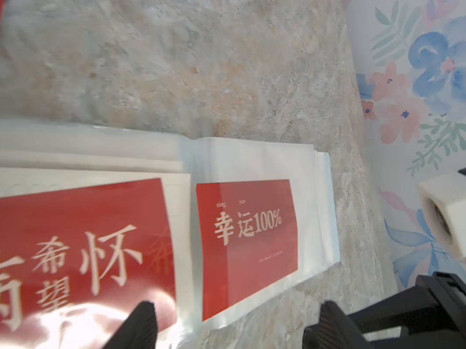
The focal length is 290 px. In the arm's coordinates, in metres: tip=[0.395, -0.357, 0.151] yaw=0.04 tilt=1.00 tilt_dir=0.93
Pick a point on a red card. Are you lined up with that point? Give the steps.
Red card: pixel (246, 211)
Where the gripper would land if lowered straight down: (111, 274)
Offset right in the picture ≈ 0.123 m
Offset up in the picture ≈ 0.037 m
Picture right, in the arm's axes = (cos(yaw), sin(yaw)) = (cos(0.04), sin(0.04)) = (0.999, 0.040)
Picture up, in the arm's axes = (-sin(yaw), cos(yaw)) = (-0.040, 0.999)
Move = offset right × picture right + offset up × picture up = 0.123 × (0.999, 0.040) + 0.037 × (-0.040, 0.999) = (0.121, 0.042) m
New position = tip + move = (0.395, -0.357) + (0.121, 0.042) = (0.516, -0.315) m
Distance to move = √(0.121² + 0.042²) = 0.128 m
Lined up (within 0.02 m)? 0.128 ≥ 0.02, so no
